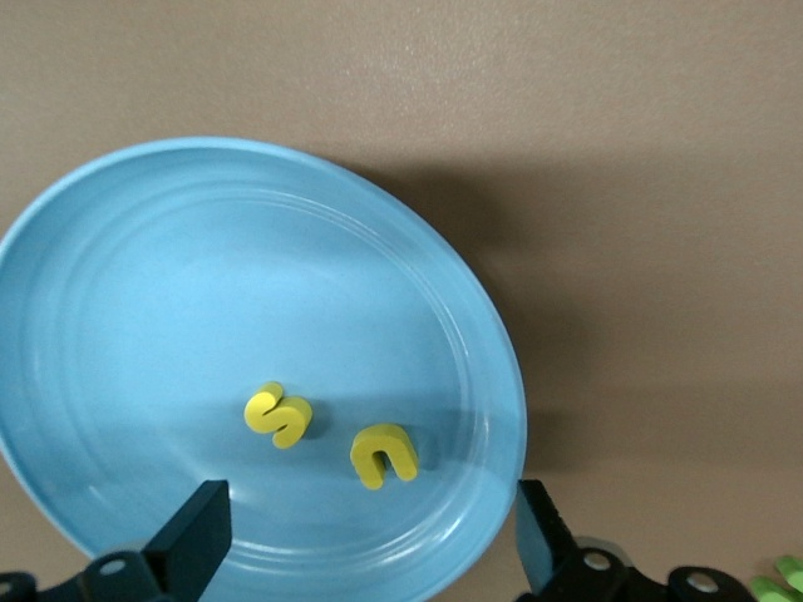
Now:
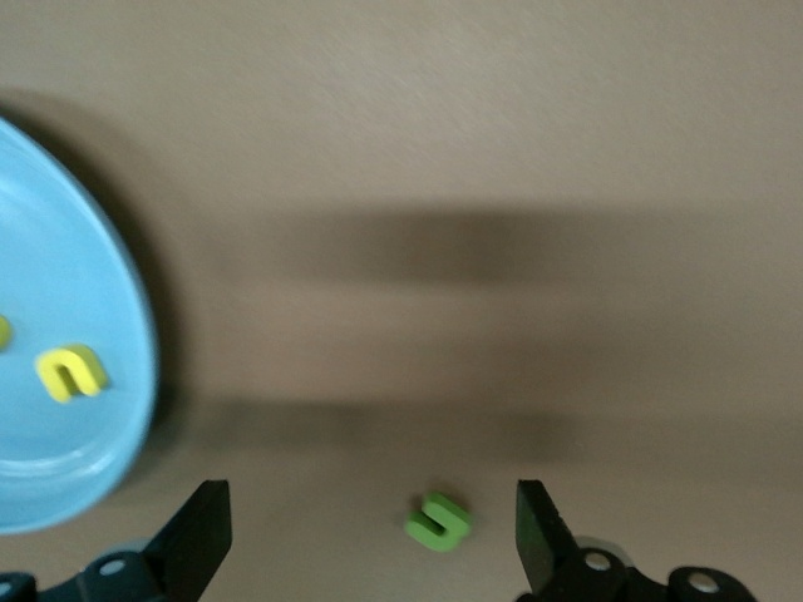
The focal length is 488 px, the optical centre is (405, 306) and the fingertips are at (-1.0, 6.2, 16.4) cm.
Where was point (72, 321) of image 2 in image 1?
[380, 389]
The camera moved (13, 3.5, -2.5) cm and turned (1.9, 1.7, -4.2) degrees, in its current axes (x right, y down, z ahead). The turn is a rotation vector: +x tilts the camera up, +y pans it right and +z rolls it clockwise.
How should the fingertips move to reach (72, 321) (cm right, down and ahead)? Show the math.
Same point in image 1: (380, 389)
Lens distortion: small
Without the rotation = (380, 389) rotated by (-1.9, -1.7, 4.2) degrees = (359, 403)
Disparity in x = 359 - 72 = 287 px
Pixels from centre = 359 - 405 = -46 px
Depth = (focal length · move right - pixels from centre · move ahead) / disparity = (488 · 13 - (-46) · (-2.5)) / 287 = (6344 - 115) / 287 = 6229 / 287 = 21.7 cm
Right of the camera ≈ -15.0 cm
Down from the camera ≈ 0.7 cm
Offset = (right, down, depth) - fingertips = (-15.0, 0.7, 21.7) - (-1.0, 6.2, 16.4) = (-14.0, -5.5, 5.3) cm
Between the fingers? no
